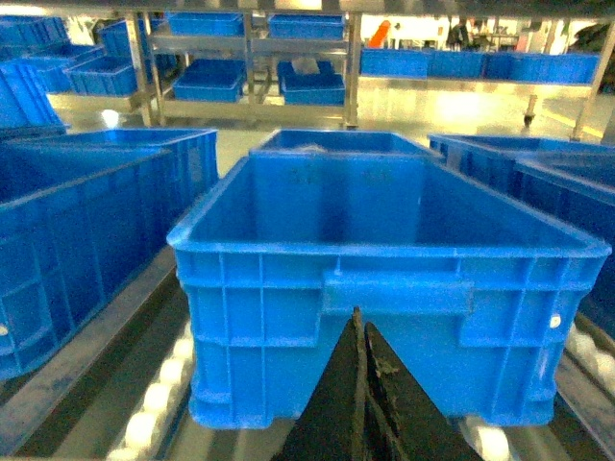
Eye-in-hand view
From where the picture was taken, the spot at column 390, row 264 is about 0.262 meters away.
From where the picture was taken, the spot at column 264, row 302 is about 0.271 meters away.
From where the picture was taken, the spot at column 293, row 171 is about 0.644 meters away.
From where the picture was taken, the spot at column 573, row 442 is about 0.320 meters away.
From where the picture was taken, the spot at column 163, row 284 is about 0.515 meters away.
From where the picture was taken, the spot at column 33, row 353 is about 0.366 meters away.
